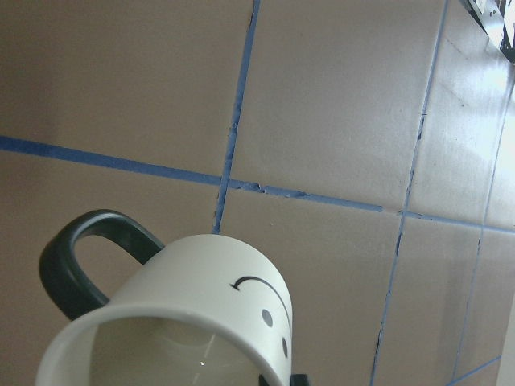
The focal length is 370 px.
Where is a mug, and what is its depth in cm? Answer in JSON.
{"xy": [202, 322], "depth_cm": 11.3}
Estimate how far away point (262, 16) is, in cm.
39.5
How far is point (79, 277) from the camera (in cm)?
12.6
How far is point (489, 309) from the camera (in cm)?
103.8
